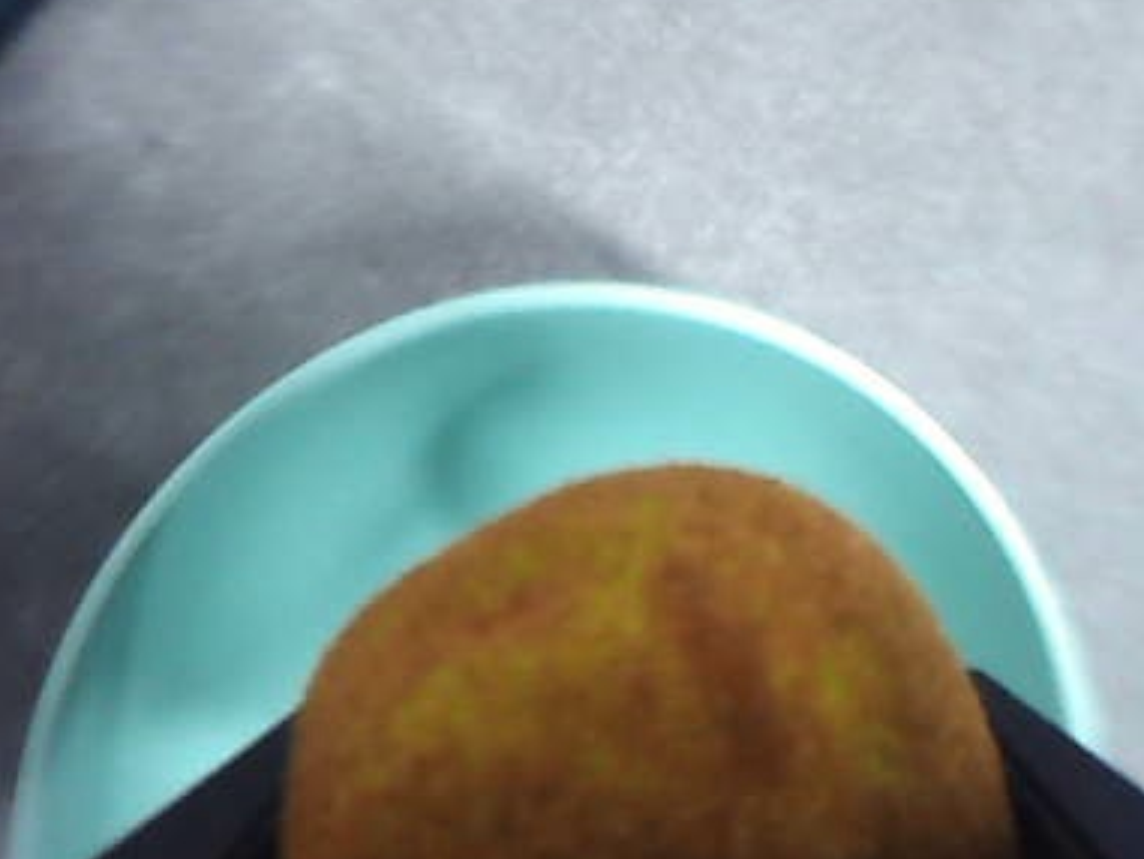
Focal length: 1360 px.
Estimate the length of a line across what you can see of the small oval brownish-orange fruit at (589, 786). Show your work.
Actual size: about 4.8 cm
Edge pixels: (289, 786), (1004, 786)
Size in pixels = 1004 - 289 = 715 px
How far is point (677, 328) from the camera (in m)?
0.17
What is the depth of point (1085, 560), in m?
0.23
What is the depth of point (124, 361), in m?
0.20
